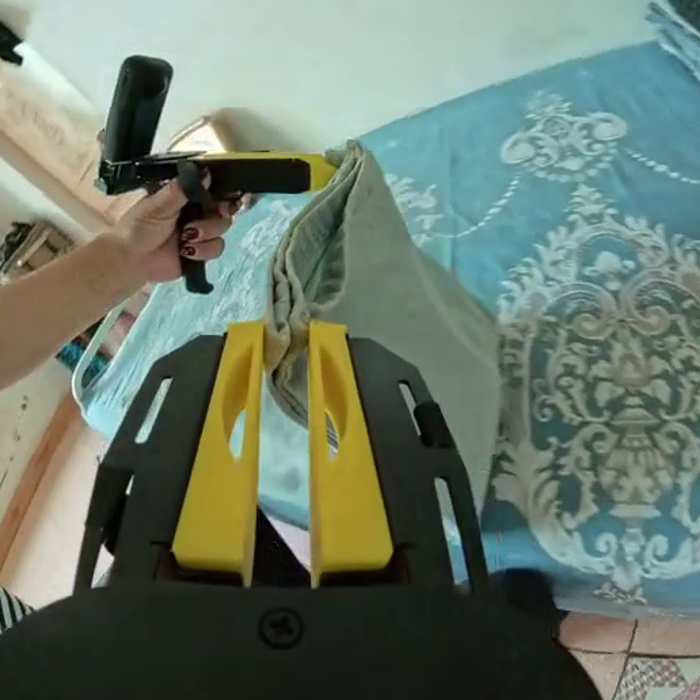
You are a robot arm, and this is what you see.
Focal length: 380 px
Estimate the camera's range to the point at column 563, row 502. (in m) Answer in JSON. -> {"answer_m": 0.346}
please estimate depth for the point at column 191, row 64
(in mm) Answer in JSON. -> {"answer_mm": 1001}
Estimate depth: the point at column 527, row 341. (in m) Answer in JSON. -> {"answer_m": 0.476}
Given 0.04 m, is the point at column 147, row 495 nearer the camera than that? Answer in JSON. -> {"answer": false}
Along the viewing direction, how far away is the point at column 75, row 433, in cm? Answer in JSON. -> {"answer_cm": 296.8}
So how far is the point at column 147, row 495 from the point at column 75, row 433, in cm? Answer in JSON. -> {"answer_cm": 393.3}
